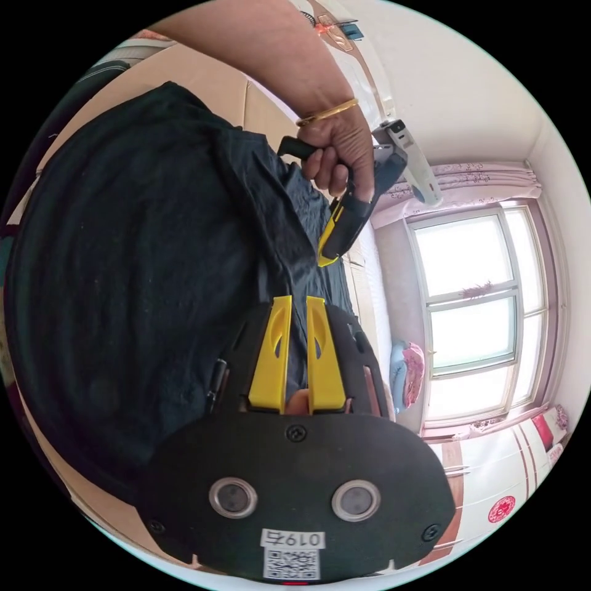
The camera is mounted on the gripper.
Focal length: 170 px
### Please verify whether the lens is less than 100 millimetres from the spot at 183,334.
no

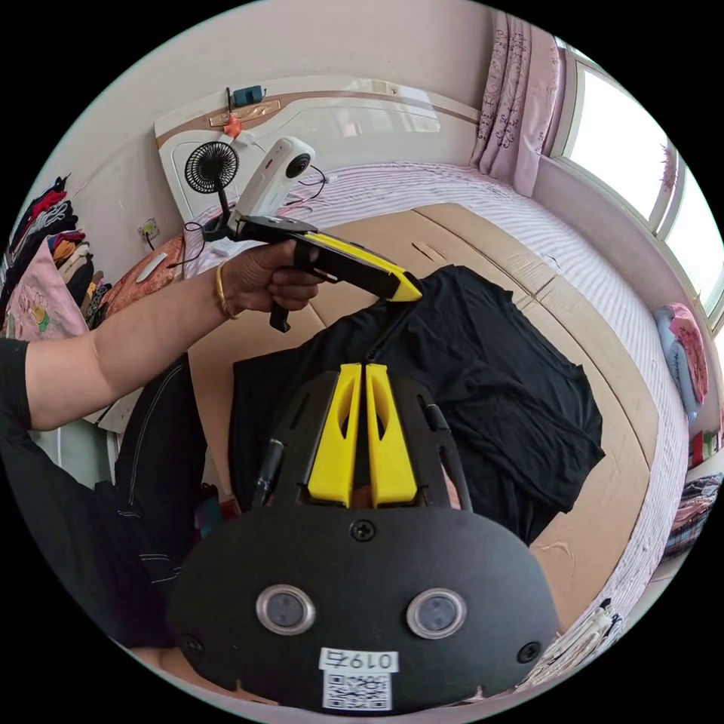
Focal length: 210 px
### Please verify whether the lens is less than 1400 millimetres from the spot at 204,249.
yes

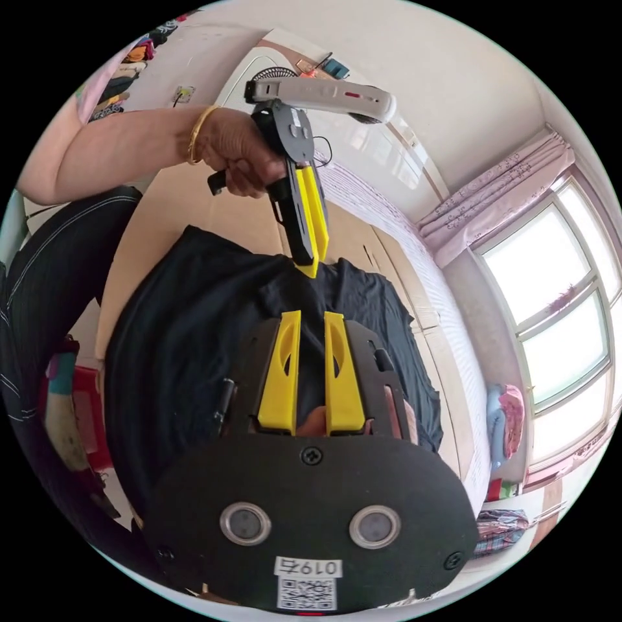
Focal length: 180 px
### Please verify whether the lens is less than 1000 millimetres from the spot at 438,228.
no

